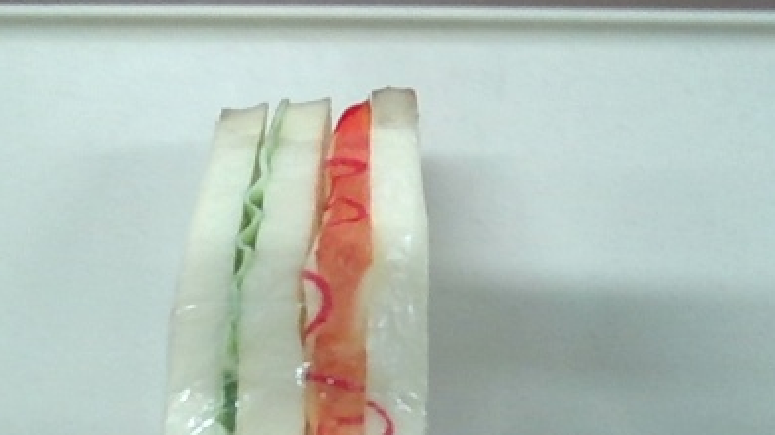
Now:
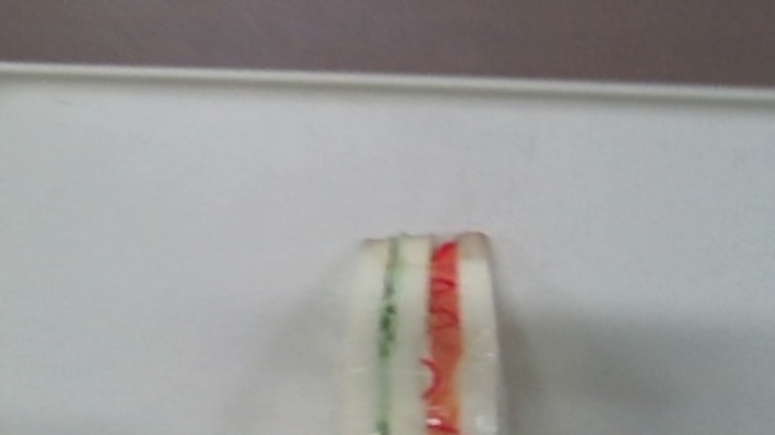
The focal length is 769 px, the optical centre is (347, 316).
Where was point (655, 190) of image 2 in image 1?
[638, 130]
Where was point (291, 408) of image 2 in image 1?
hidden
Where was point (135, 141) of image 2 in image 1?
[52, 92]
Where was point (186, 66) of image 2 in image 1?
[106, 3]
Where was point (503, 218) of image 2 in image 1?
[469, 167]
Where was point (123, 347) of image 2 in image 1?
[51, 326]
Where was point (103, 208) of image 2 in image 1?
[20, 170]
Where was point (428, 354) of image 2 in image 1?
moved
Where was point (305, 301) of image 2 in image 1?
hidden
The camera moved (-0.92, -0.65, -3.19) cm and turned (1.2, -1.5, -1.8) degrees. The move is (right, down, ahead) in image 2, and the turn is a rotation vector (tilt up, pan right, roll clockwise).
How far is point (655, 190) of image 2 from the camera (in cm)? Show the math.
Match in image 1: (638, 130)
Lens distortion: small
With the camera's turn undone = (638, 130) rotated by (-1.2, 1.5, 1.8) degrees = (665, 155)
Parallax in y = 155 - 190 = -35 px
Pixels from centre = 155 - 316 = -161 px
Depth = (focal length * move down - pixels from centre * move ahead) / parallax = (769 * (-0.65) - (-161) * (-3.19)) / (-35) = (-499.85 - 513.59) / (-35) = -1013.44 / (-35) = 29.0 cm
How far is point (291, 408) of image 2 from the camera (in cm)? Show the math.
Match in image 1: hidden, so can't triangulate
Depth by eye ~ 31.3 cm
